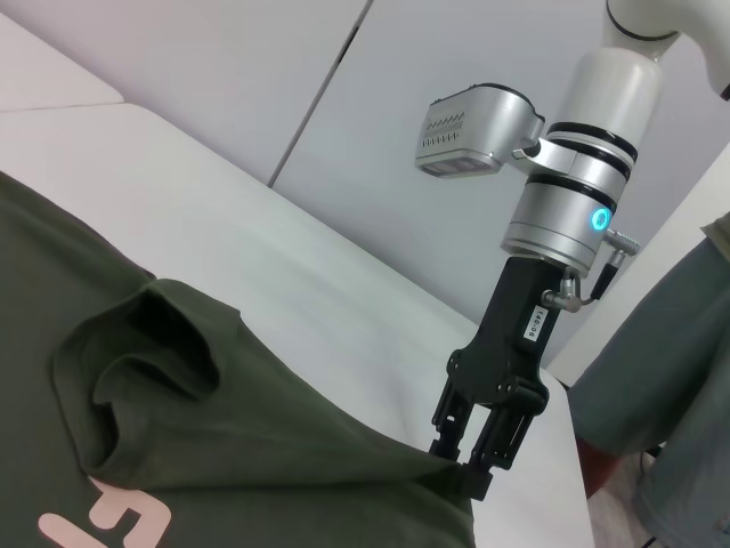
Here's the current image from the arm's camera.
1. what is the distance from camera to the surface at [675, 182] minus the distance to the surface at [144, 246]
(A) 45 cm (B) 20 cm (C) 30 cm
(B) 20 cm
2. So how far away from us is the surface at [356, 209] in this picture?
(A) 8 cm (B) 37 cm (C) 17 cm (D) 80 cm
(D) 80 cm
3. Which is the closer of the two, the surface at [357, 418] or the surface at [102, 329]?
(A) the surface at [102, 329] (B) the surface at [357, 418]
(A) the surface at [102, 329]
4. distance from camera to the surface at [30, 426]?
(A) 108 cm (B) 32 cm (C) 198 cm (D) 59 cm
(B) 32 cm
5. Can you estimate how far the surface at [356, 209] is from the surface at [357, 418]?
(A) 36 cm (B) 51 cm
(A) 36 cm
